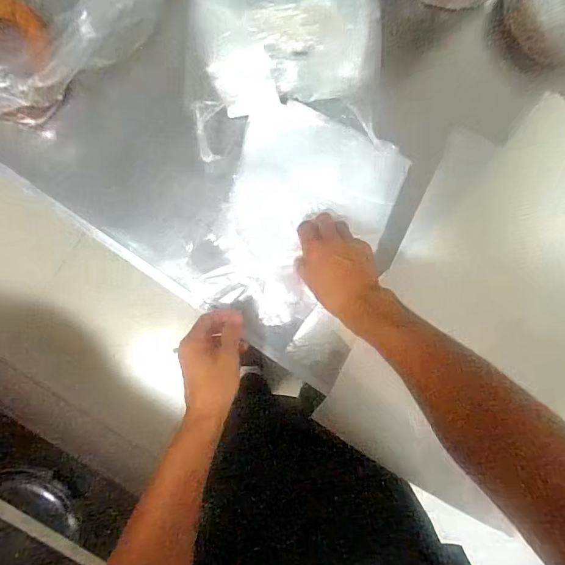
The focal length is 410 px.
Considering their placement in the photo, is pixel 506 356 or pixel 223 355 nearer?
pixel 223 355

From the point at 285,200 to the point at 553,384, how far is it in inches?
20.76

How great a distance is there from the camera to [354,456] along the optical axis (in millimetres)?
611

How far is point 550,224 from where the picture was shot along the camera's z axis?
0.68m

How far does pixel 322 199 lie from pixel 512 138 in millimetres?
350

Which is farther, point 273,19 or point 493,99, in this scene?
point 493,99

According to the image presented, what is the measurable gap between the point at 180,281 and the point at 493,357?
0.55 metres

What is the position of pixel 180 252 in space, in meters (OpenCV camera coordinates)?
(-0.136, -0.040, 0.550)

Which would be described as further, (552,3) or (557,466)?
(552,3)

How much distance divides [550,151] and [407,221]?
0.29 m

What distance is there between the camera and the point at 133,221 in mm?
552

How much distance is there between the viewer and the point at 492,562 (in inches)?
22.42

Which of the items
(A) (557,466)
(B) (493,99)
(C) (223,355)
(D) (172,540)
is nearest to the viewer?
(A) (557,466)

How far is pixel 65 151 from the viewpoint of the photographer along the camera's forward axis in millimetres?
560

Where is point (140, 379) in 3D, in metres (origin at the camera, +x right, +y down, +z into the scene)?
(-0.474, 0.325, 1.376)

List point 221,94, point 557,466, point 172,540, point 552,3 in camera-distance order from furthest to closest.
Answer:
point 552,3
point 221,94
point 172,540
point 557,466

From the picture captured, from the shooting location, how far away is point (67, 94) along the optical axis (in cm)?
54.9

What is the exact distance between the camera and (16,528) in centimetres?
89.0

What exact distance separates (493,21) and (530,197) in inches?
10.95

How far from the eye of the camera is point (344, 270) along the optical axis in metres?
0.47

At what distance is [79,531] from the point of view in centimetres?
107.9

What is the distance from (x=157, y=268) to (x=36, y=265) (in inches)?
41.88

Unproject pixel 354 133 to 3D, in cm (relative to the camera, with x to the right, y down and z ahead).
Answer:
(10.0, -20.8, 57.5)
